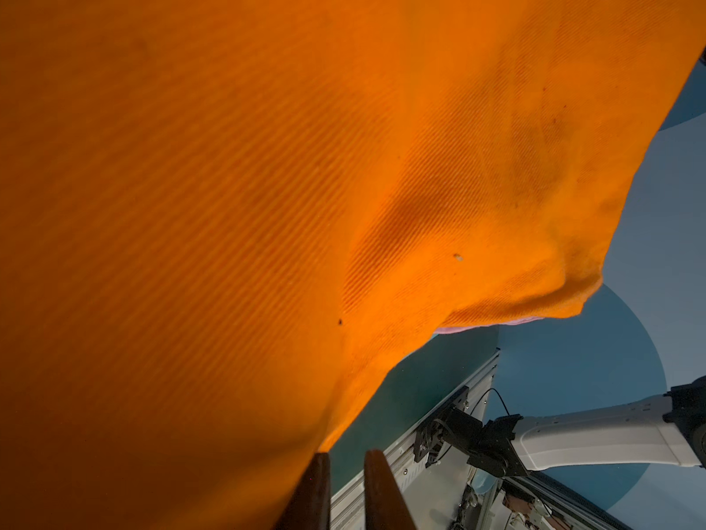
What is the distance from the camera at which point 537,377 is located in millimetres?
725

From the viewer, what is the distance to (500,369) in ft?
2.56

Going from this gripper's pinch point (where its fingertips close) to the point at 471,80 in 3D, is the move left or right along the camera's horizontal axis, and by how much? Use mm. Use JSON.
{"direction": "right", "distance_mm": 37}

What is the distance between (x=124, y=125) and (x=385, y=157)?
4.8 centimetres

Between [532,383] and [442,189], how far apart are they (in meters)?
0.82

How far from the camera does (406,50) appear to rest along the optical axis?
0.07 metres

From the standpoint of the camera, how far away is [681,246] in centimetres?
54.4

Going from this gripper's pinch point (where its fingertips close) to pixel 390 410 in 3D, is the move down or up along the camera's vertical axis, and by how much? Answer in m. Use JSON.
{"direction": "down", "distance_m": 0.136}

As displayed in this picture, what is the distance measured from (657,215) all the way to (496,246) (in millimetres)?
672

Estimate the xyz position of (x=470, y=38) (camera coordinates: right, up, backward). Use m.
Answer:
(0.033, 0.059, -0.084)

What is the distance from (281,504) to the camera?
0.08 m

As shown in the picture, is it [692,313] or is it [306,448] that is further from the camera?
[692,313]

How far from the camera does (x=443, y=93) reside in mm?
84

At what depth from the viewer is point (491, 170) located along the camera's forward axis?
10.9cm

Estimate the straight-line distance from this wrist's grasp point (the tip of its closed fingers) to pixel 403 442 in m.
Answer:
0.43

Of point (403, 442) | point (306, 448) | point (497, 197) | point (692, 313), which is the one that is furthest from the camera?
point (692, 313)

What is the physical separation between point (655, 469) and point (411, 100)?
0.89m

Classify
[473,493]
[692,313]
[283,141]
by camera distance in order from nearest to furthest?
1. [283,141]
2. [692,313]
3. [473,493]

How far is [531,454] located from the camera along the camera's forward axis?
1.386 ft

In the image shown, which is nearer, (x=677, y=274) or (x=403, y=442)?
(x=403, y=442)

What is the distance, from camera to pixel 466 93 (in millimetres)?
92

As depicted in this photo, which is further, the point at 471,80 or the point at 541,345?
the point at 541,345

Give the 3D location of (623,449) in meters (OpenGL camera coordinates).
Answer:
(0.319, -0.204, -0.347)

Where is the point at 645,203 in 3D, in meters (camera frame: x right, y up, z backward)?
(0.551, 0.108, -0.563)

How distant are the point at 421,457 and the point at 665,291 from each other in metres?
0.55

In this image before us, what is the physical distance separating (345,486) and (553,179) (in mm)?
383

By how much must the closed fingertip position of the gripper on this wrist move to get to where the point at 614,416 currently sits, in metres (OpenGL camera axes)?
(0.321, -0.122, -0.267)
